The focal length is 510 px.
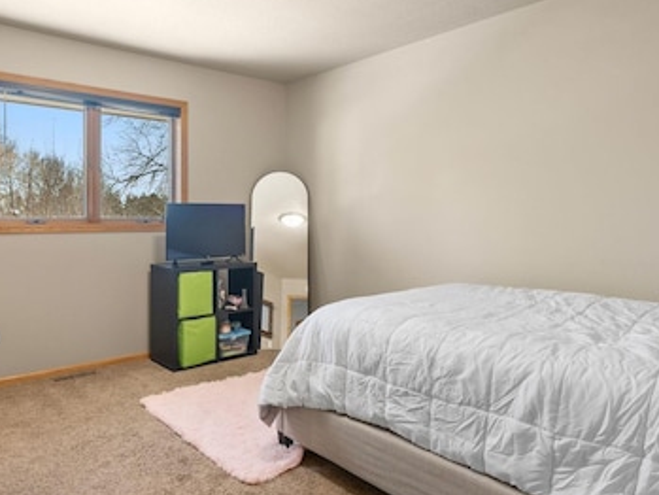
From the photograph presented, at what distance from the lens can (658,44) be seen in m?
2.89

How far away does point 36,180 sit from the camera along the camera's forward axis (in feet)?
11.6

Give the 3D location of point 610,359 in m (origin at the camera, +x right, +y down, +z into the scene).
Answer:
(0.86, 0.35, 1.73)

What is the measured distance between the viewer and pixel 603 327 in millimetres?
2213

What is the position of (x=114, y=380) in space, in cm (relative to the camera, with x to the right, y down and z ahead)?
(-154, 94, 352)

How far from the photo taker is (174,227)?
3.94m

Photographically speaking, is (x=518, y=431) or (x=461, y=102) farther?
(x=461, y=102)

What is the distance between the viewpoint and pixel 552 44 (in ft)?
10.7

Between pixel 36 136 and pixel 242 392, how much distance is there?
2370mm

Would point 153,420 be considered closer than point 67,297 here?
Yes

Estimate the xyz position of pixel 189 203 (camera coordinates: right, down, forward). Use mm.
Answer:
(-1206, -383, 4234)

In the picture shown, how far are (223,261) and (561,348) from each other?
291 centimetres

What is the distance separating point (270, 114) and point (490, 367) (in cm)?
368

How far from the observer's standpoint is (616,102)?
3.06m

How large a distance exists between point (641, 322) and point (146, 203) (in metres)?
3.43

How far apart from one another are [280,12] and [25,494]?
2.99m

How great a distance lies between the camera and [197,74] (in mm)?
4304

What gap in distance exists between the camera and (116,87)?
3.79 metres

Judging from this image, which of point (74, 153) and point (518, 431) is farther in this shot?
point (74, 153)

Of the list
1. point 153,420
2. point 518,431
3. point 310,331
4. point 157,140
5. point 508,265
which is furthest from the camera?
point 157,140

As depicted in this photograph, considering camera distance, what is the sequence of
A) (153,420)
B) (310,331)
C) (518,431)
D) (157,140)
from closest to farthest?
(518,431) < (310,331) < (153,420) < (157,140)

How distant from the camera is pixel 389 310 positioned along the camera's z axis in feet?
7.86

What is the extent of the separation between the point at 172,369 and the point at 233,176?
1.78m
